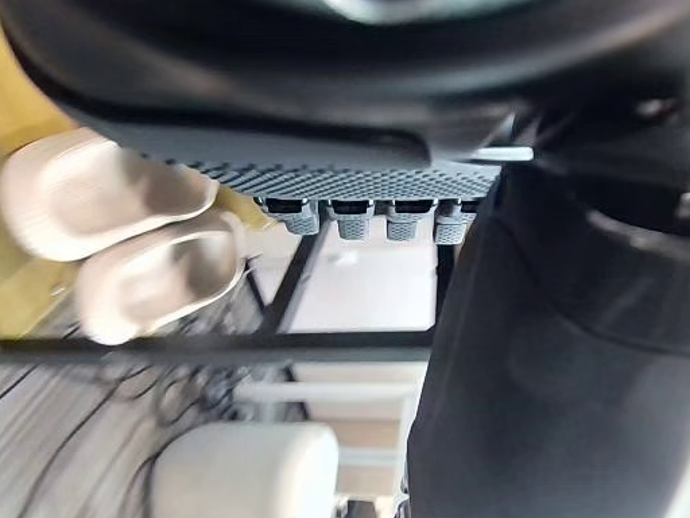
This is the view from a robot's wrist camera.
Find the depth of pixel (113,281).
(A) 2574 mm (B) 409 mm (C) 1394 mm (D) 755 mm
B
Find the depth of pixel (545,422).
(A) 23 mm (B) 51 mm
B
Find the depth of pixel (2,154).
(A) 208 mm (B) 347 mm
B
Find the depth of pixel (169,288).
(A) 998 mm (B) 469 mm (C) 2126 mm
B
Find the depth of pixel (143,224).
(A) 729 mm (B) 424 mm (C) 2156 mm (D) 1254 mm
B
